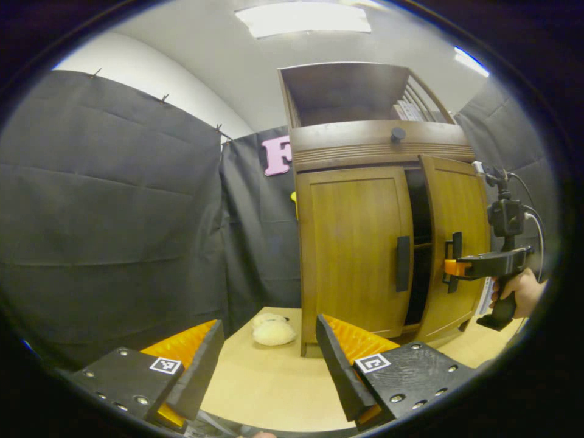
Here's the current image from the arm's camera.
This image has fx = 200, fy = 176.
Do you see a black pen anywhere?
No
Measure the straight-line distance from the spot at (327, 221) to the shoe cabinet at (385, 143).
0.290 m
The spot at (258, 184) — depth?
1.251 m
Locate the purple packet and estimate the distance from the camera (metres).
Not visible
